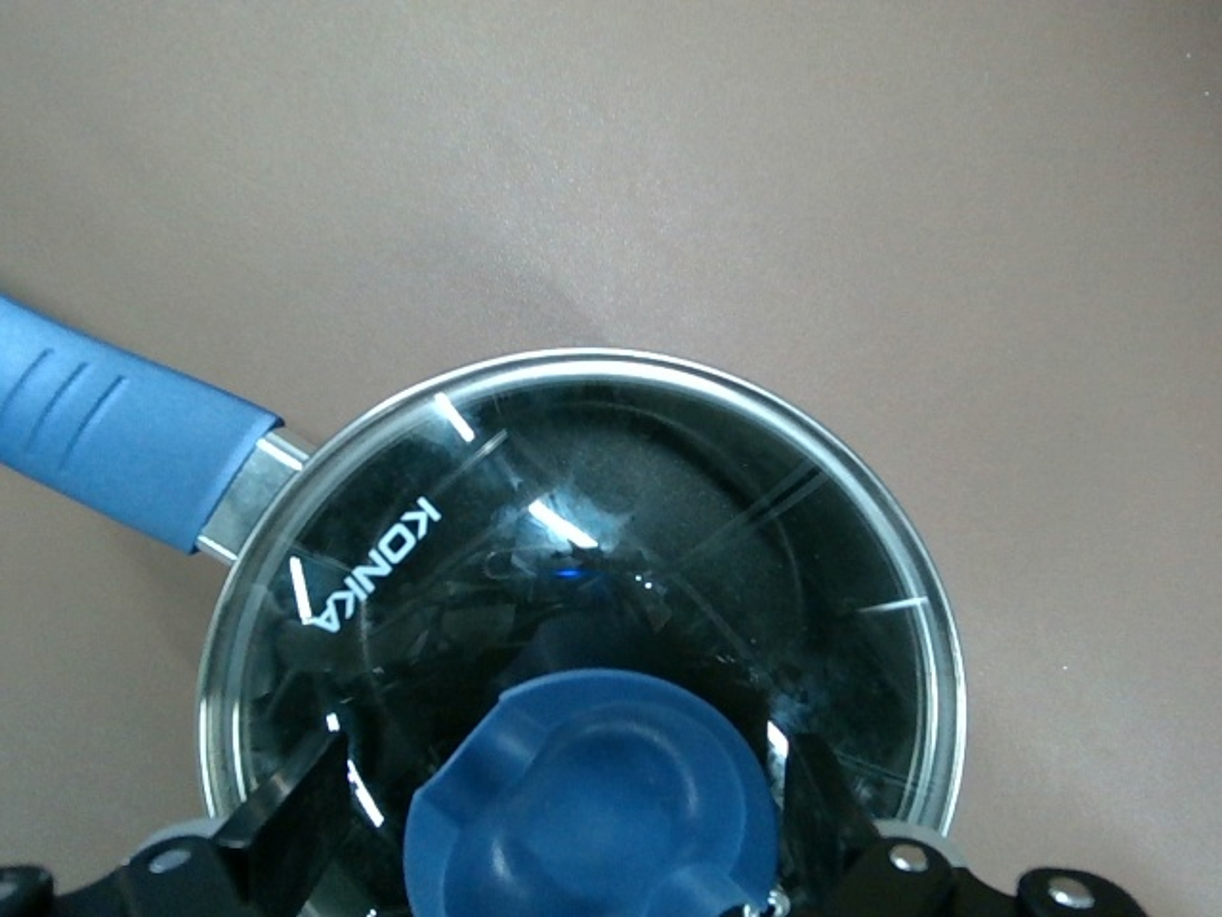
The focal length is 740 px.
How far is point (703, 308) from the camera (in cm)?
24.7
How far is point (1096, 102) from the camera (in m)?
0.248
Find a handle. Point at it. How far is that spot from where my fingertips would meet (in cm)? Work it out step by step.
Where the fingertips would meet: pixel (570, 746), depth: about 16.4 cm
Handle: pixel (134, 438), depth: about 16.1 cm
Ahead = object depth - fingertip depth = 16.1 - 16.4 = -0.3 cm
Right of the fingertips: about -9.6 cm
Down from the fingertips: about -6.8 cm
Distance = sqrt(ahead^2 + right^2 + down^2) = sqrt((-0.3)^2 + (-9.6)^2 + (-6.8)^2) = 11.8 cm
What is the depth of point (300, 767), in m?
0.132
